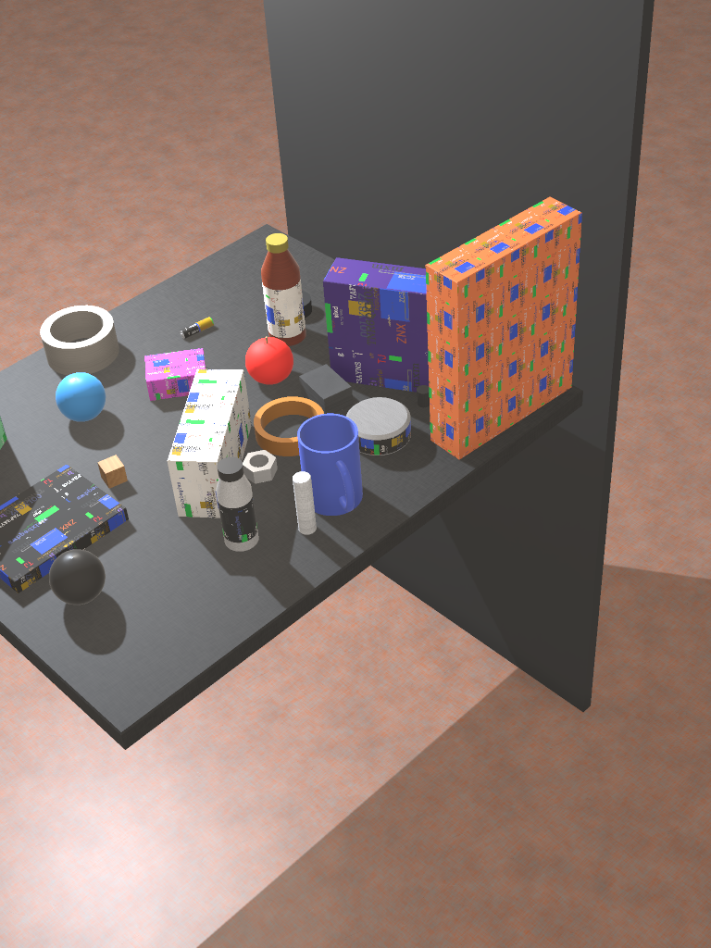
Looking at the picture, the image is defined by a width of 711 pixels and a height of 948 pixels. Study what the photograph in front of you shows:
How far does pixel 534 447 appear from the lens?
2092 millimetres

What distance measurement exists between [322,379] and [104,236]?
1916 millimetres

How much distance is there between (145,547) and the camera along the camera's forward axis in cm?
168.7

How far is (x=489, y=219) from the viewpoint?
1.901m

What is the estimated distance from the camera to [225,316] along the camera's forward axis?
2.037 meters

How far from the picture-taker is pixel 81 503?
1.722 metres

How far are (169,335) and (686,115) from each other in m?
2.392

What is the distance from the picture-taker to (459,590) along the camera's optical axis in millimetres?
2471

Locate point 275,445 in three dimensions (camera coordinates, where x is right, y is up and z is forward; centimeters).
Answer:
(-10.4, 3.7, 178.8)

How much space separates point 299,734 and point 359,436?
2.605 feet

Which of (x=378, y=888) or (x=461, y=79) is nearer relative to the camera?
(x=461, y=79)

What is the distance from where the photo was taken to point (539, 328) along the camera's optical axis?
5.723 ft

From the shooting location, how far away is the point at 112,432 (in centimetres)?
185.3

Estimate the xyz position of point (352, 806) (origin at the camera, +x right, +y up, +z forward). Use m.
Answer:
(-0.005, -0.548, 2.264)

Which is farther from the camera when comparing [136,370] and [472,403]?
[136,370]

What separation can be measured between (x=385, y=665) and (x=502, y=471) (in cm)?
49.1
